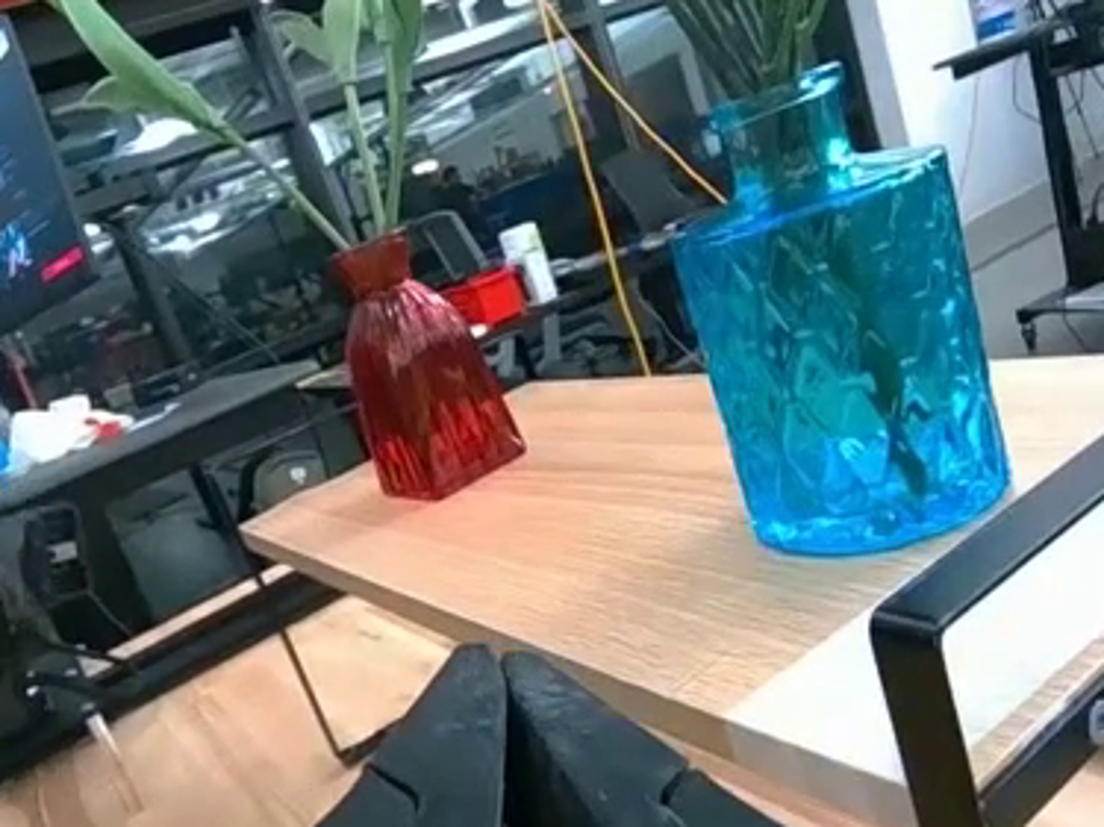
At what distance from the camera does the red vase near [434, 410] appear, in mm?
Roughly 407 mm

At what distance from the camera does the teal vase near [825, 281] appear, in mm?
Roughly 213 mm

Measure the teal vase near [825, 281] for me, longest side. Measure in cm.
Roughly 11.0 cm

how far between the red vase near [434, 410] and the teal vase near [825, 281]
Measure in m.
Roughly 0.212 m

